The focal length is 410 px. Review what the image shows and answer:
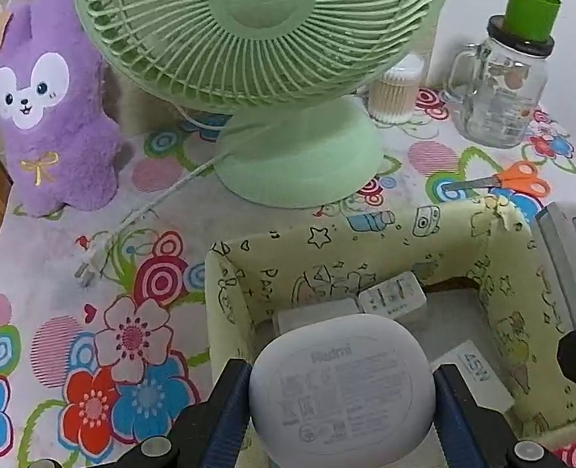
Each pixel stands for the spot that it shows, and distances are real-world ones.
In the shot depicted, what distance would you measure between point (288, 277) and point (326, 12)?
0.505 feet

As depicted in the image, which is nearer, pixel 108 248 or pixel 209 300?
pixel 209 300

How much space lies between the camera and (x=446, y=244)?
251mm

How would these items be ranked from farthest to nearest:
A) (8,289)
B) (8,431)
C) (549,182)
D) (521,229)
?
(549,182) > (8,289) > (8,431) > (521,229)

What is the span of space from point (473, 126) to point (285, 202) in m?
0.228

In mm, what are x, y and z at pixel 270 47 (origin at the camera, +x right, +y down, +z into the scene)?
(-12, -102, 206)

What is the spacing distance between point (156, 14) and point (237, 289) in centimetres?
16.4

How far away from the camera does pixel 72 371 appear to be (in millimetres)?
284

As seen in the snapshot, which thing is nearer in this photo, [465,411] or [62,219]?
[465,411]

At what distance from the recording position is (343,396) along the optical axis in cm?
9.9

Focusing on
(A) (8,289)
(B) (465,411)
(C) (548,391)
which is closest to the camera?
(B) (465,411)

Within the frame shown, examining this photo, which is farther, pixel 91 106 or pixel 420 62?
pixel 420 62

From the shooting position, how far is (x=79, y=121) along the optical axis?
13.12 inches

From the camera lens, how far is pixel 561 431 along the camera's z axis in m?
0.146

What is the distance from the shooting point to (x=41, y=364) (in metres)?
0.288

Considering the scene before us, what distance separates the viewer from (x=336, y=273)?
0.828 feet

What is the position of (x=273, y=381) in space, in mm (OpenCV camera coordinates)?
(-4, 39, 103)

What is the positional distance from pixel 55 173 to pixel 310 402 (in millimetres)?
350

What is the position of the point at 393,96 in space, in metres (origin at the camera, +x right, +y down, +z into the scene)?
(0.111, -0.152, 0.416)

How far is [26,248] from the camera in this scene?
1.199 ft

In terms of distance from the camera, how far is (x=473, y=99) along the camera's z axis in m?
0.391

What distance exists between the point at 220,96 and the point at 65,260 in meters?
0.230

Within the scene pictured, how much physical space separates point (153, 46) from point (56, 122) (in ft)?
0.561
